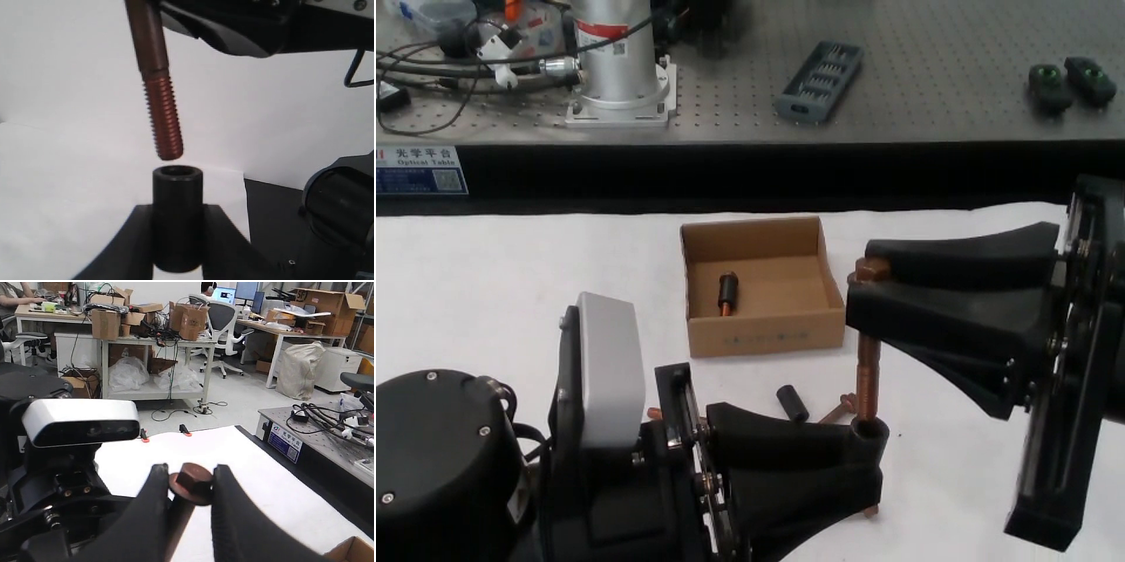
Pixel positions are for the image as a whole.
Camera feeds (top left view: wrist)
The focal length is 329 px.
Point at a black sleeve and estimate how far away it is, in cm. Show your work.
Position in the image: (176, 216)
Opposite edges: (177, 165), (177, 272)
Apparent size = 272 − 165 = 107 px
Physical size ≈ 3.6 cm
Distance from the camera = focal length × physical size ÷ apparent size = 329 × 3.6 ÷ 107 = 11.1 cm
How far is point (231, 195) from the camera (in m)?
0.64
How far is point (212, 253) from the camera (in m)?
0.09
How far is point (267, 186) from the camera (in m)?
0.71
